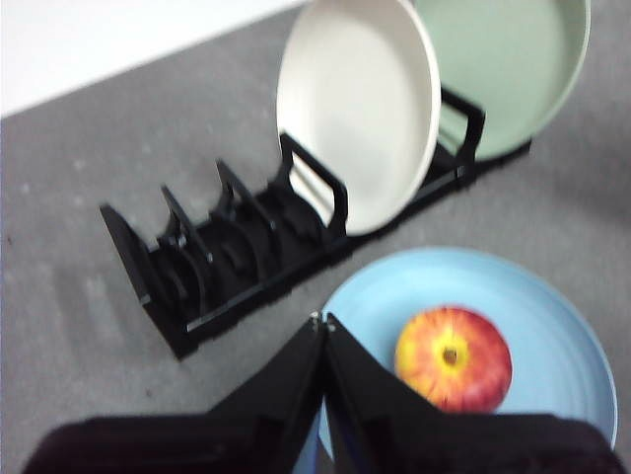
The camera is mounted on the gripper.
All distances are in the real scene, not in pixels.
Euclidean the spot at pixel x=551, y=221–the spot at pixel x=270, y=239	26.0 cm
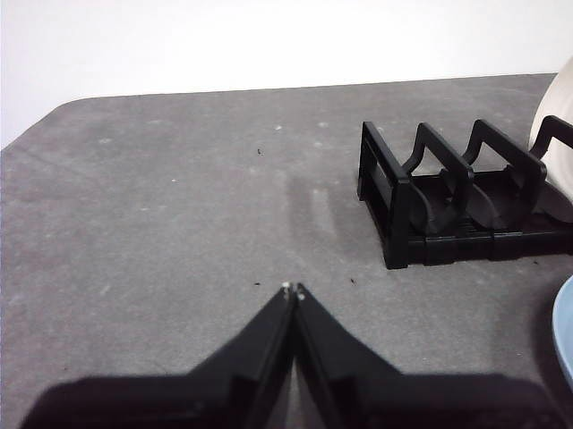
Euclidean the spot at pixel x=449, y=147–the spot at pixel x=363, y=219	9.7 cm
